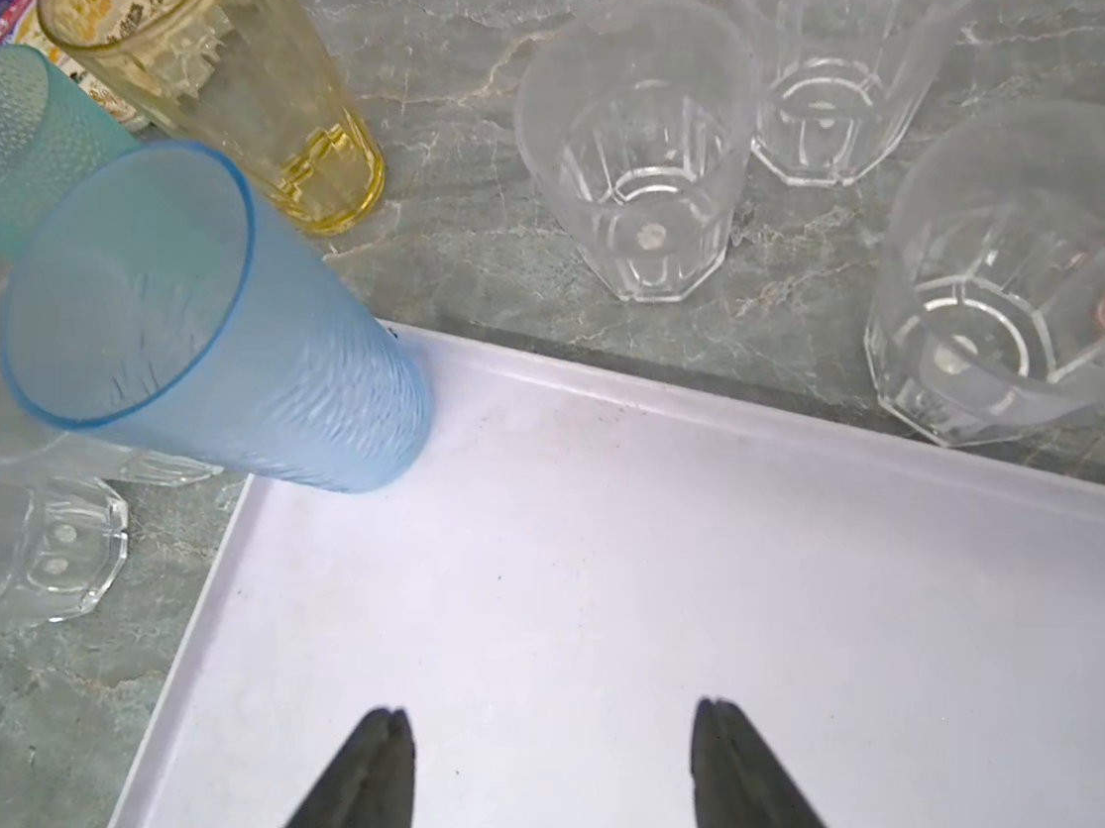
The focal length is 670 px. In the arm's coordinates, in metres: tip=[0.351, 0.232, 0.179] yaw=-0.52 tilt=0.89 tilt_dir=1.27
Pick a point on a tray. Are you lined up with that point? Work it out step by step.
Tray: pixel (1028, 664)
Where the gripper would land if it went straight down: (672, 689)
Offset right in the image ≈ 0.117 m
Offset up in the image ≈ 0.008 m
Image right, in the arm's axes = (cos(yaw), sin(yaw)) = (cos(-0.52), sin(-0.52)) = (0.868, -0.497)
Image up, in the arm's axes = (-sin(yaw), cos(yaw)) = (0.497, 0.868)
Move = offset right · image right + offset up · image up = 0.117 · (0.868, -0.497) + 0.008 · (0.497, 0.868) = (0.106, -0.051) m
Goal = tip + move = (0.351, 0.232) + (0.106, -0.051) = (0.457, 0.181) m
Length of the move = √(0.106² + (-0.051)²) = 0.118 m
Lined up (within 0.02 m)? 0.118 ≥ 0.02, so no
